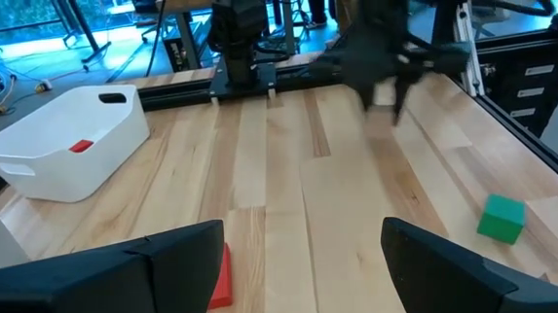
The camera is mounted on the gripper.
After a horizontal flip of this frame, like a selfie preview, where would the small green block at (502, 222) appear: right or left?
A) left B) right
A) left
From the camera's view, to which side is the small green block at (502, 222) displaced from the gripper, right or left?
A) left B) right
B) right
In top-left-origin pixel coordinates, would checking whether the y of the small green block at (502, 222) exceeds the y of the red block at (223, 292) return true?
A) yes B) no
B) no
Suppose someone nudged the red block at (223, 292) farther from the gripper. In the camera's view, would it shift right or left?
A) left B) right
A) left
